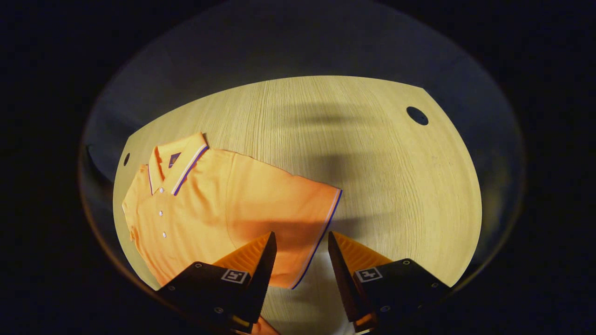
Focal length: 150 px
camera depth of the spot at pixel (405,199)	6.5 inches.
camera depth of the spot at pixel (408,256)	5.2 inches.
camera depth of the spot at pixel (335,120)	8.5 inches.
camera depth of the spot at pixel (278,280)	5.4 inches.
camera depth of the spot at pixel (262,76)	10.1 inches.
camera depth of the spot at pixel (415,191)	6.6 inches.
